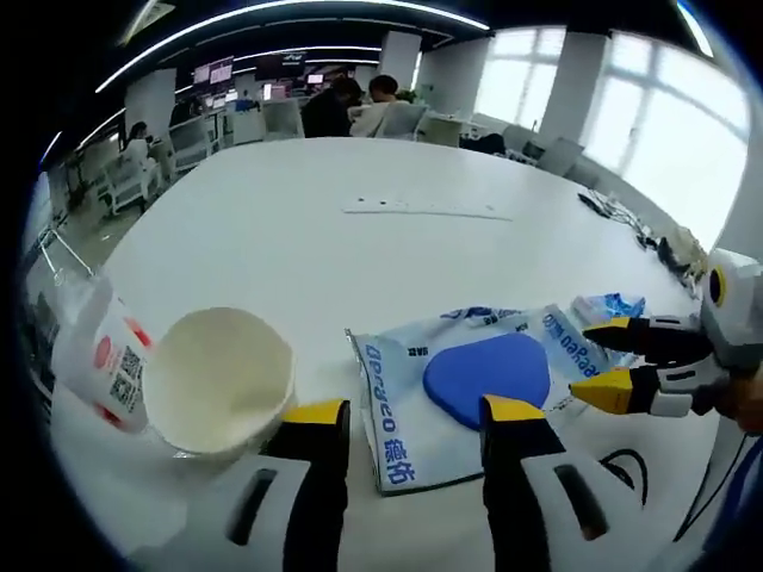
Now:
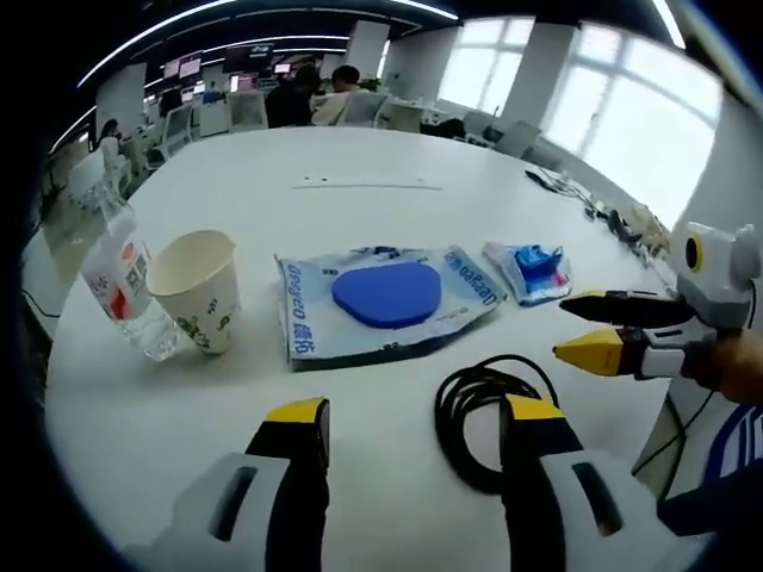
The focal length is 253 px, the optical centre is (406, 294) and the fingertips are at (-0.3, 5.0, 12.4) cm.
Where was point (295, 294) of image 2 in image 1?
[381, 397]
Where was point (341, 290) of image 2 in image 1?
[436, 380]
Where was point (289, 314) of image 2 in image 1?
[377, 427]
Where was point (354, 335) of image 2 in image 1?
[460, 448]
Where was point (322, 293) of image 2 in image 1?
[411, 385]
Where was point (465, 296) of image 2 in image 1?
[571, 376]
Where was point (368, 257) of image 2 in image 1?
[460, 324]
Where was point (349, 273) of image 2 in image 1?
[443, 353]
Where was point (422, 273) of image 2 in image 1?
[525, 348]
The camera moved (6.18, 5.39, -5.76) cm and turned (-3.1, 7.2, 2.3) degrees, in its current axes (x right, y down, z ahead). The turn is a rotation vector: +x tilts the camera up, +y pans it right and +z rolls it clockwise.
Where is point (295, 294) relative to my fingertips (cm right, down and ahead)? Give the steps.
In image 1: (381, 397)
Lens distortion: small
Without the rotation = (381, 397) rotated by (3.1, -7.2, -2.3) degrees = (353, 385)
Shift in y = 385 − 294 = 91 px
Pixels from centre = 385 − 294 = 91 px
Depth = (focal length × move down − pixels from centre × move ahead) / shift = (253 × 5.39 − 91 × (-5.76)) / 91 = (1363.67 − (-524.16)) / 91 = 1887.83 / 91 = 20.7 cm
Right of the camera ≈ -9.8 cm
Down from the camera ≈ 0.1 cm
Offset = (right, down, depth) − fingertips = (-9.8, 0.1, 20.7) − (-0.3, 5.0, 12.4) = (-9.5, -4.9, 8.3) cm
Would the fingertips close on that exact spot? no
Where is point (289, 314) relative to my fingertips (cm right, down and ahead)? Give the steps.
In image 1: (377, 427)
Lens distortion: too large to triangulate
Depth ≈ 18.5 cm
Right of the camera ≈ -9.3 cm
Down from the camera ≈ 1.6 cm
Offset = (right, down, depth) − fingertips = (-9.3, 1.6, 18.5) − (-0.3, 5.0, 12.4) = (-9.0, -3.4, 6.1) cm
Would the fingertips close on that exact spot? no
